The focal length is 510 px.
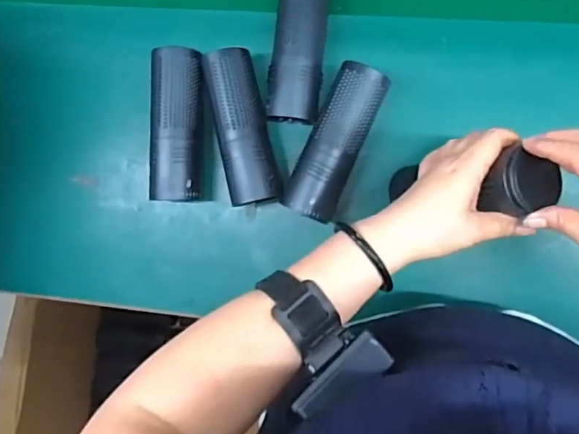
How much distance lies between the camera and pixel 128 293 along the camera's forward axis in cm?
60.0

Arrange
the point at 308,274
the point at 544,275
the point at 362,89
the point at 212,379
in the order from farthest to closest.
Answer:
the point at 544,275
the point at 362,89
the point at 308,274
the point at 212,379

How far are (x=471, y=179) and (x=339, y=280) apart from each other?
123 millimetres

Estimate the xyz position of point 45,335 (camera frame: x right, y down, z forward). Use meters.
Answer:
(-0.456, 0.216, 1.007)

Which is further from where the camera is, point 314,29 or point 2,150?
point 2,150

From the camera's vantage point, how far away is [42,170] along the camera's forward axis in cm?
62.9

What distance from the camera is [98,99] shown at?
0.600 m

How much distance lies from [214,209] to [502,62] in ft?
1.182

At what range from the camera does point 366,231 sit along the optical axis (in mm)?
362

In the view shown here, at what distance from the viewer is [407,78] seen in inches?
21.06

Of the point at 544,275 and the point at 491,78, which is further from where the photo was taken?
the point at 544,275

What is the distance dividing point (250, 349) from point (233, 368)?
0.014m

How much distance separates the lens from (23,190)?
24.90 inches

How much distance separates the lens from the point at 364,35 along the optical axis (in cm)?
53.0

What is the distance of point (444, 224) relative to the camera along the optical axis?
365 millimetres

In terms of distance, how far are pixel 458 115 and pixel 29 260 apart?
0.526m

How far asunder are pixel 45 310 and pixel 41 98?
1.703 ft

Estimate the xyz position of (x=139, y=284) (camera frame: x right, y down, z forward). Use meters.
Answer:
(-0.169, 0.074, 0.599)

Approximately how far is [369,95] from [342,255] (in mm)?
209

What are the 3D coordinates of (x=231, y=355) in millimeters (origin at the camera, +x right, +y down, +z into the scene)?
(-36, 83, 328)

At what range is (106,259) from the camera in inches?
23.87

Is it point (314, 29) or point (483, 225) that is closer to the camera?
point (483, 225)

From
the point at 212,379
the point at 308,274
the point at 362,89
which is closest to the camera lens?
the point at 212,379
